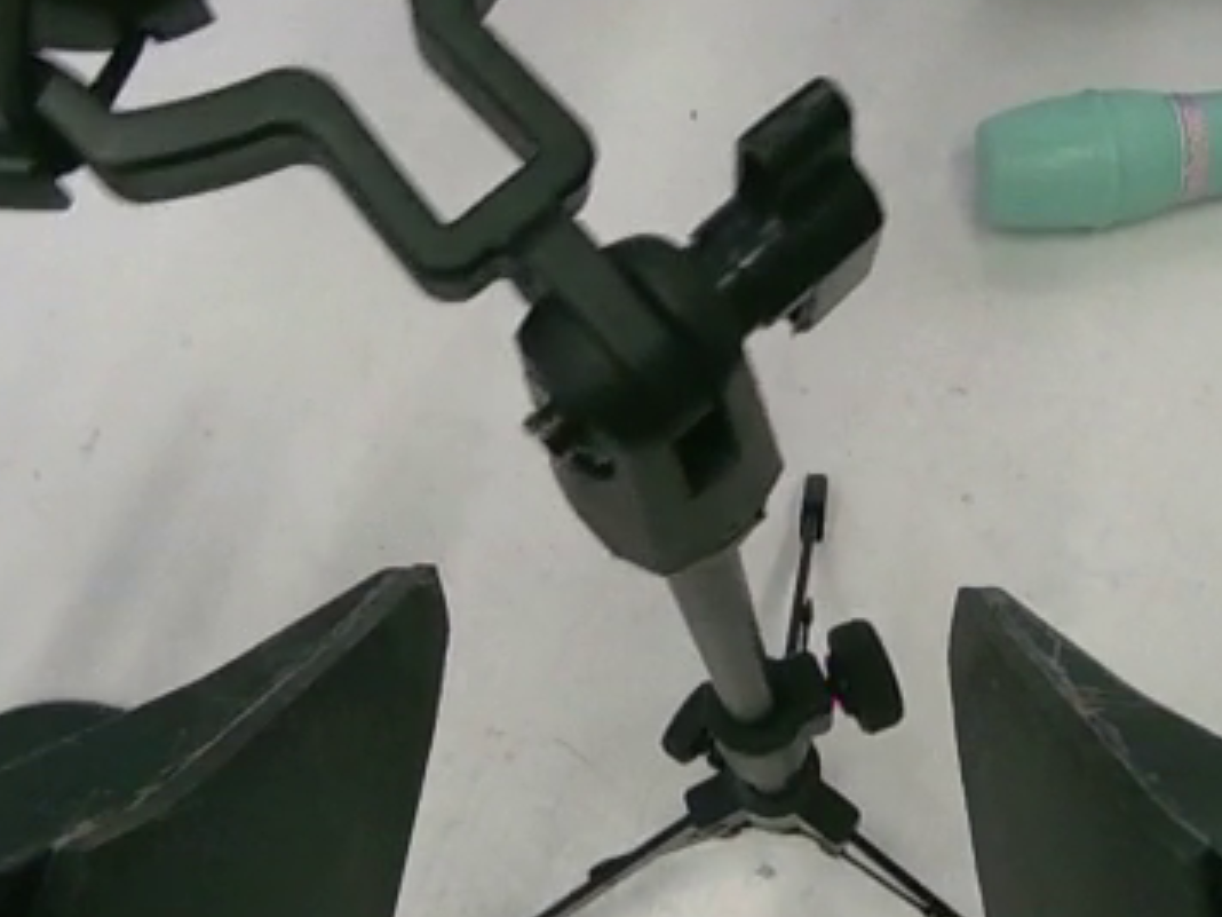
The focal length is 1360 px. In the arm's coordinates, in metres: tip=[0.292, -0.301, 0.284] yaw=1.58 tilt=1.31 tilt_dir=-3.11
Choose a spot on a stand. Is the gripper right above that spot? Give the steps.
Stand: pixel (852, 681)
Spot straight below the gripper: (800, 896)
Gap right in the image ≈ 0.016 m
Gap up in the image ≈ 0.025 m
Image right, in the arm's axes = (cos(yaw), sin(yaw)) = (cos(1.58), sin(1.58)) = (-0.009, 1.000)
Image up, in the arm's axes = (-sin(yaw), cos(yaw)) = (-1.000, -0.009)
Move = gap right · image right + gap up · image up = 0.016 · (-0.009, 1.000) + 0.025 · (-1.000, -0.009) = (-0.025, 0.016) m
Target = tip + move = (0.292, -0.301) + (-0.025, 0.016) = (0.267, -0.285) m
Distance to move = √((-0.025)² + 0.016²) = 0.030 m
Lined up (within 0.02 m)? 0.030 ≥ 0.02, so no
